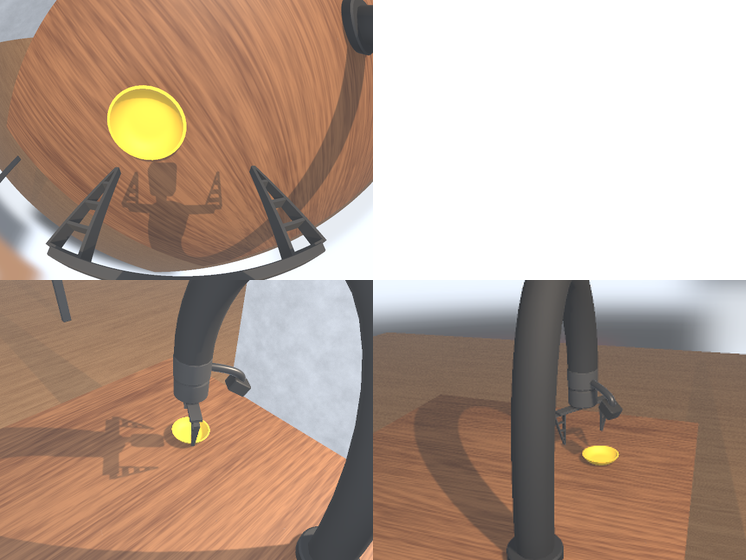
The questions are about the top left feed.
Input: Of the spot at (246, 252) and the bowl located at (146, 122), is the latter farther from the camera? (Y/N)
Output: N
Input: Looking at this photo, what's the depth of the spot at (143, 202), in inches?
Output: 9.4 in
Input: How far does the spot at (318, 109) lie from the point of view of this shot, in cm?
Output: 14.8 cm
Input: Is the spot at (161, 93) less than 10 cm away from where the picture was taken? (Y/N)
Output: N
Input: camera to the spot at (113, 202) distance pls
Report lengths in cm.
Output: 24.4 cm
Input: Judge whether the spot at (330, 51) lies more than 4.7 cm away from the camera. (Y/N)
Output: Y
